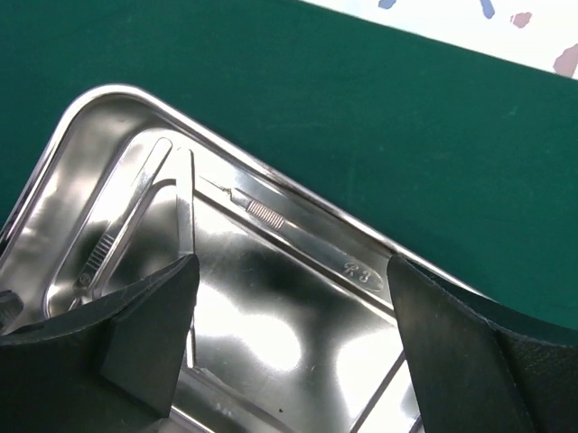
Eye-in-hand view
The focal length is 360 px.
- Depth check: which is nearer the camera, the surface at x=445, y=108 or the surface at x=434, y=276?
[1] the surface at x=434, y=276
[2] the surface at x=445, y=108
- 1
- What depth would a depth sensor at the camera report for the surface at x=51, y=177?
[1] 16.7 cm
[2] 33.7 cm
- 1
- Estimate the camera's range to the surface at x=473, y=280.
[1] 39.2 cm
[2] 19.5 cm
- 2
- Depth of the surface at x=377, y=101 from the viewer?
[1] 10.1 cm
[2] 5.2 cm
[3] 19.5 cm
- 3
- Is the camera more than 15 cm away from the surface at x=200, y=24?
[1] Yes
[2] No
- 1
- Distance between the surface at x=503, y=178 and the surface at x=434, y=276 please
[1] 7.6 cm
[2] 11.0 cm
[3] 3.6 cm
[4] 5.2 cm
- 2
